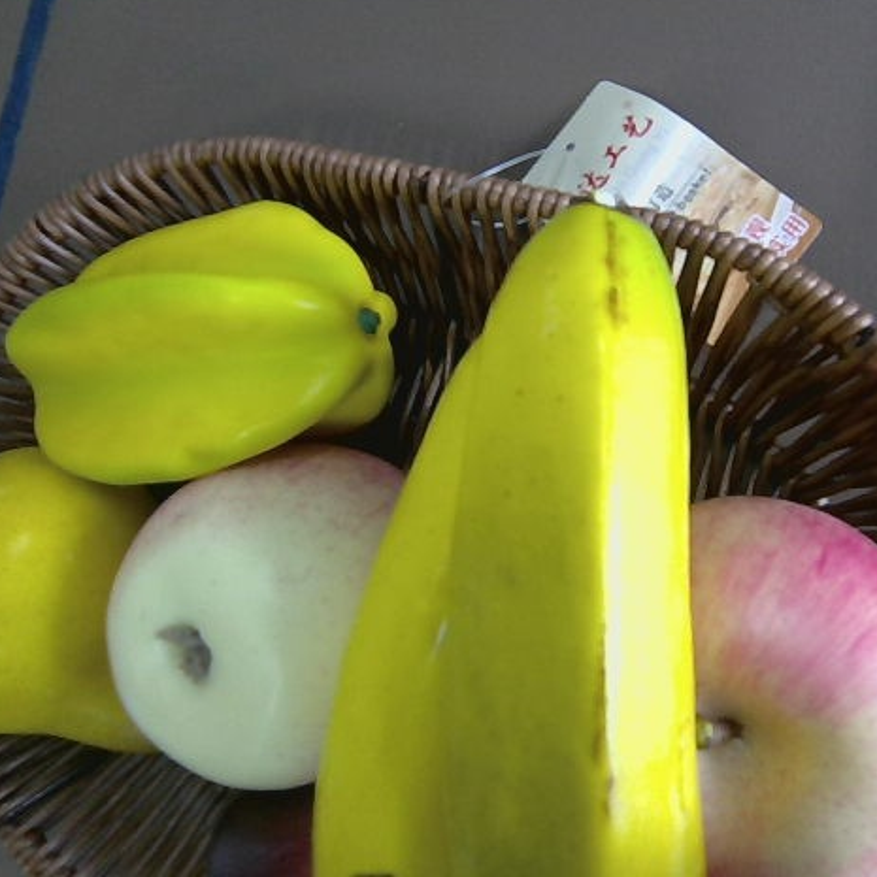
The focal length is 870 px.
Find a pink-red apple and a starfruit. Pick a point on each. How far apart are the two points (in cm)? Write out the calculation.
Pink-red apple: at (843, 689), depth ≈ 15.0 cm
Starfruit: at (204, 340), depth ≈ 19.5 cm
Difference in the image plane ≈ 14.4 cm
Depth difference = 19.5 - 15.0 = 4.5 cm
Total distance = √(difference in the image plane² + depth difference²) = √(14.4² + 4.5²) = 15.1 cm
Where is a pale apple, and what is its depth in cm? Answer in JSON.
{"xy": [242, 632], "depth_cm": 18.6}
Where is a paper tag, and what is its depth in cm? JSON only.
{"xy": [674, 170], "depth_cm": 22.5}
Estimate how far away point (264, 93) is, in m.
0.27
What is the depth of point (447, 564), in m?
0.15
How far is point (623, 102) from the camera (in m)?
0.23
